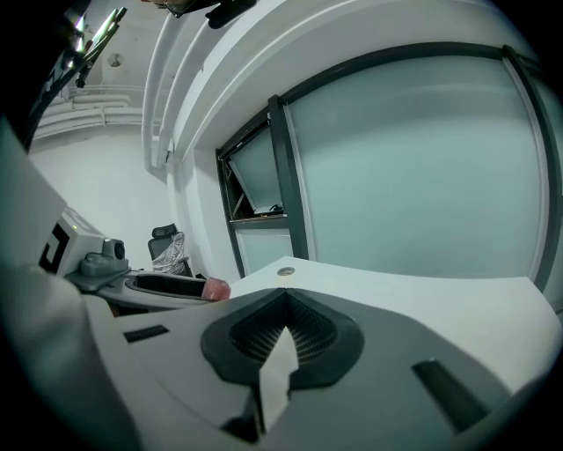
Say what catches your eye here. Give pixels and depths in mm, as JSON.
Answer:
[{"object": "meat", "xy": [217, 288], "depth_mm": 98}]

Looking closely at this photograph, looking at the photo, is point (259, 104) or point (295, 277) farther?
point (259, 104)

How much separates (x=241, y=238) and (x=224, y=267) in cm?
39.1

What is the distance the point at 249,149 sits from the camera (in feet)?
3.78

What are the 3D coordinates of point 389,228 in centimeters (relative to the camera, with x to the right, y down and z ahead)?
(53.8, 2.0, 57.8)

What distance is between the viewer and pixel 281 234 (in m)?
1.07

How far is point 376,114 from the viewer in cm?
47.9

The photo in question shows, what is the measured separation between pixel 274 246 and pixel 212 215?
0.76 metres

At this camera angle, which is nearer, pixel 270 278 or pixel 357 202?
pixel 270 278

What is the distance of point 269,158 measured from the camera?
3.497 feet

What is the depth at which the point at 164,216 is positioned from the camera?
163.9 cm

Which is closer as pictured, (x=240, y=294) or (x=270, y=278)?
(x=240, y=294)

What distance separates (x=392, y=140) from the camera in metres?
0.47

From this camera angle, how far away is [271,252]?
3.956 ft

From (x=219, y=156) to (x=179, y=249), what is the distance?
1.22 meters

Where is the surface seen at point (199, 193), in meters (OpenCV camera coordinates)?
(-0.865, -0.319, 1.200)

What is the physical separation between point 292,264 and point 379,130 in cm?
77.1

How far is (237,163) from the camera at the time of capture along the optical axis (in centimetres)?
136.5
